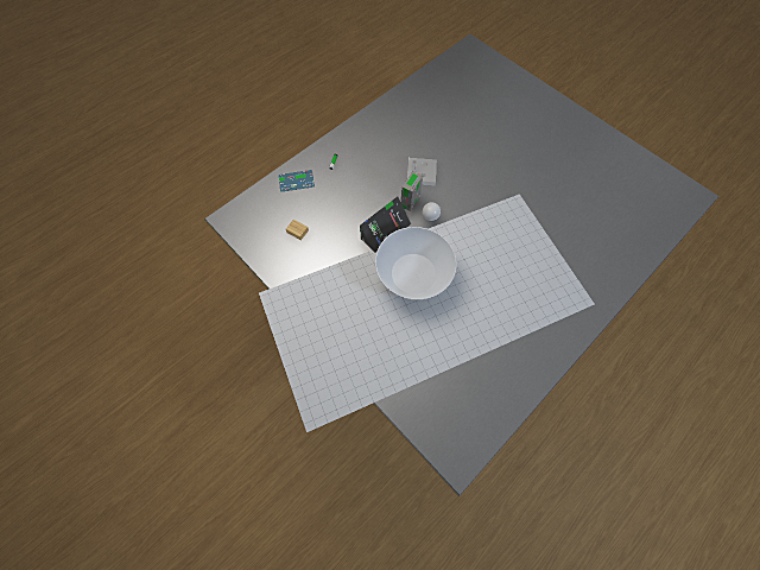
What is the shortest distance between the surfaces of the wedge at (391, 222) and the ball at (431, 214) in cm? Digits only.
3.4
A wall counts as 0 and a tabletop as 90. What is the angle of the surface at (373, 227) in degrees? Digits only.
40
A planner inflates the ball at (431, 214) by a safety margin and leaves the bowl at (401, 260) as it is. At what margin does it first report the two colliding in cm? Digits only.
6.4
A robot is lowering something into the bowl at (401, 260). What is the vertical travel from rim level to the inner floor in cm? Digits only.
5.9
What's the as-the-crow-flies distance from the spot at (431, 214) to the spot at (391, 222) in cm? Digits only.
9.6
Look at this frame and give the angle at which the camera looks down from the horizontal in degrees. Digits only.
66
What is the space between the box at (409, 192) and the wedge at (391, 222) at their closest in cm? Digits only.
1.5
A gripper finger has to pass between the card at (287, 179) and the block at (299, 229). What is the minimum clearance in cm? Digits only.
9.6
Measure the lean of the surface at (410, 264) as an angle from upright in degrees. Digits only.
90
